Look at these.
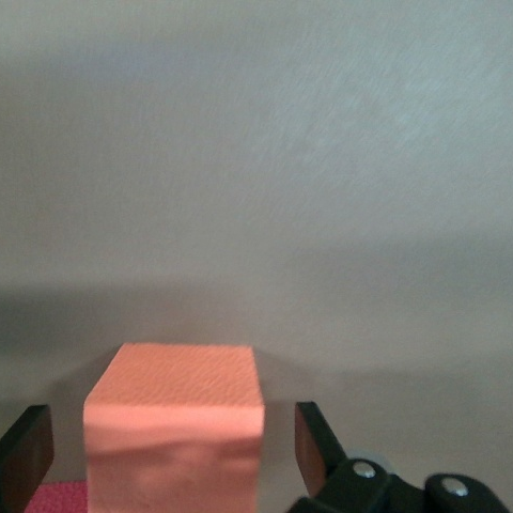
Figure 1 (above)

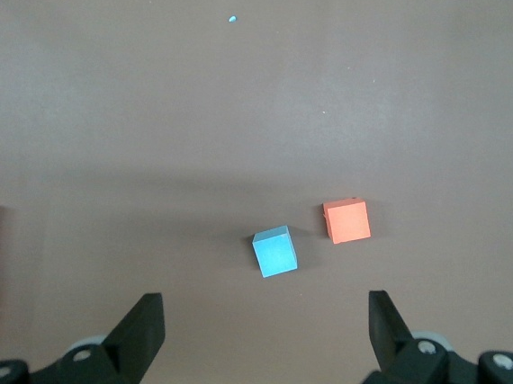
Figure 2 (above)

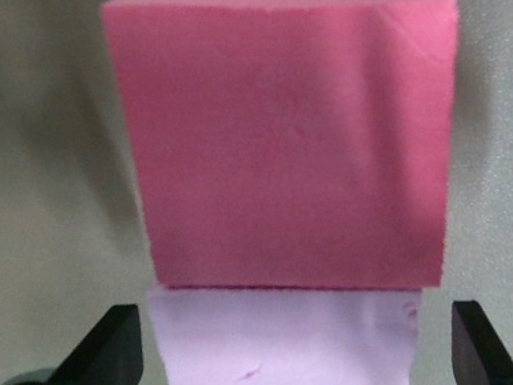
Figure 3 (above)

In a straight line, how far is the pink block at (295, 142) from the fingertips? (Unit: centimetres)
9
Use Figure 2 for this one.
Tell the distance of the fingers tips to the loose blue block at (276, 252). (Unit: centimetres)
41
